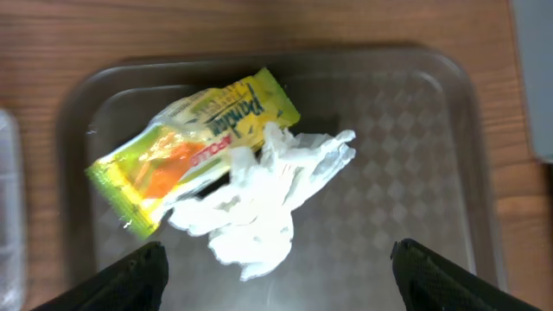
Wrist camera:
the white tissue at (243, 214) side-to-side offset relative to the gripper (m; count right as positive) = -0.023
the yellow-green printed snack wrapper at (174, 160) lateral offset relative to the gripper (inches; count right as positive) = -2.7
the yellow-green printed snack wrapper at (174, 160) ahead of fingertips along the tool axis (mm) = 92
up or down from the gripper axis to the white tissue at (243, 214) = down
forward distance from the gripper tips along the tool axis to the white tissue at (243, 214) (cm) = 7.8
